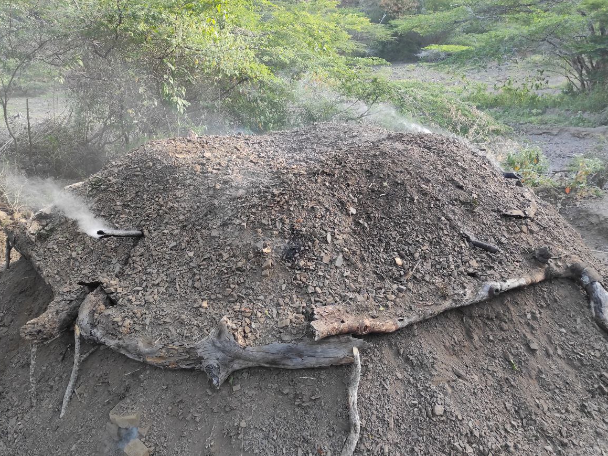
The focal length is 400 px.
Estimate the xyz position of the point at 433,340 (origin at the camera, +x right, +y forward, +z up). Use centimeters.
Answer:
(74, 231, -64)

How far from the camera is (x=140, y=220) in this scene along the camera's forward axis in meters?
2.82

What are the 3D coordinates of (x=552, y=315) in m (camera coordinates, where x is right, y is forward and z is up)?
(1.62, 2.65, -0.57)

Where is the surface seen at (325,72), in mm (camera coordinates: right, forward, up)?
(350, 6675, 2557)

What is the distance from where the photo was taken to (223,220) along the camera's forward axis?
8.55 feet

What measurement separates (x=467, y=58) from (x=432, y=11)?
174 inches

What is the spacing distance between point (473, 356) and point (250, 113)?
4767 mm

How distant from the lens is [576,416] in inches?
87.9

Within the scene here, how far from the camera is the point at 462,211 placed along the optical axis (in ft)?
9.45

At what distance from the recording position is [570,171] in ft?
19.0

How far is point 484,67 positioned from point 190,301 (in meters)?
11.1

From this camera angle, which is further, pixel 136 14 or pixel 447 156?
pixel 136 14

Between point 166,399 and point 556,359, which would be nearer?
point 166,399

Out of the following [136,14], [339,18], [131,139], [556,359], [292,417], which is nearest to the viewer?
[292,417]

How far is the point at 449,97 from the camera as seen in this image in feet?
22.7

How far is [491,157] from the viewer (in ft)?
17.2

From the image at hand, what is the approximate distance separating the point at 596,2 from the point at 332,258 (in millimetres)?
10469

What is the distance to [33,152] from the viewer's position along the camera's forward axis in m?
4.98

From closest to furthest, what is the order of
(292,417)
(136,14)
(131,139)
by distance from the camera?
(292,417) < (136,14) < (131,139)

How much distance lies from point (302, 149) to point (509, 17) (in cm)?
1059

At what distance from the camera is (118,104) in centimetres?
508

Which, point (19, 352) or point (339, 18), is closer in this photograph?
point (19, 352)

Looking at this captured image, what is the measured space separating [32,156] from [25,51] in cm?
120
